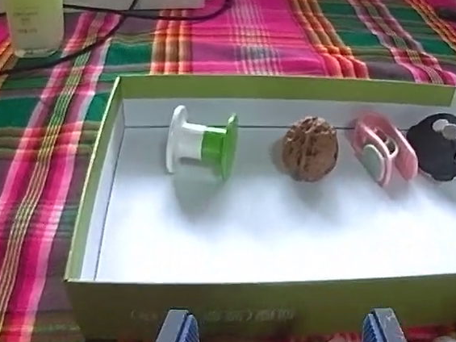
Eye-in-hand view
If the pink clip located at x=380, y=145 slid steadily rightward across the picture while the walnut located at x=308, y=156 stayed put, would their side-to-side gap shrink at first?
no
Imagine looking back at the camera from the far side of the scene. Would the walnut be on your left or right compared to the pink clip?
right
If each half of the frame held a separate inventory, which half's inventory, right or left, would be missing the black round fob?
left
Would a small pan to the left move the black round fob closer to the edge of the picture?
yes
